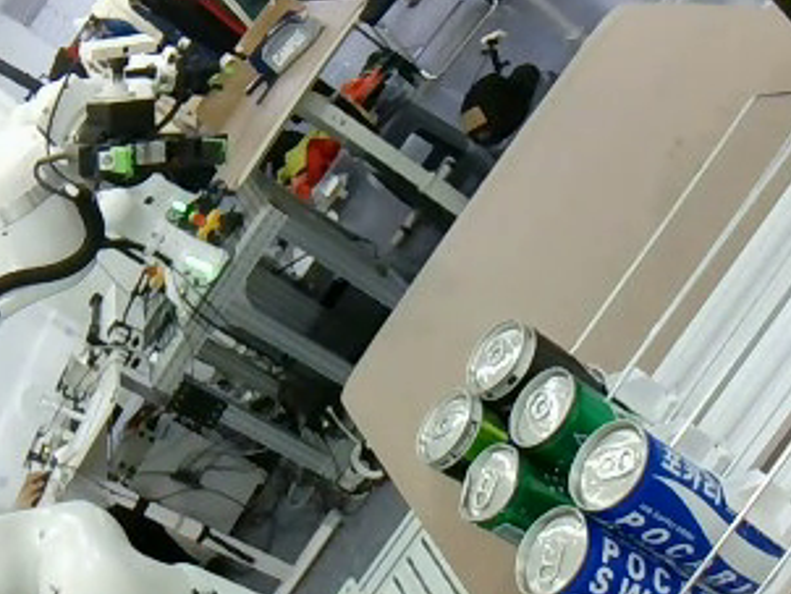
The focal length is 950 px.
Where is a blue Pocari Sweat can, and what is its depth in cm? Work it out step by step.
Pixel: (637, 488)
Edge pixels: (650, 549), (704, 468)
Size in the image = sqrt((704 - 650)^2 + (549 - 468)^2) = 97 px
Real size: about 5.1 cm
Depth = focal length * real size / size in the image = 950 * 5.1 / 97 = 49.9 cm
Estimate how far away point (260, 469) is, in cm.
346.5
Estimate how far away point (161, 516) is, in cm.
310.2
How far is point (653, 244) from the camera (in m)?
0.79
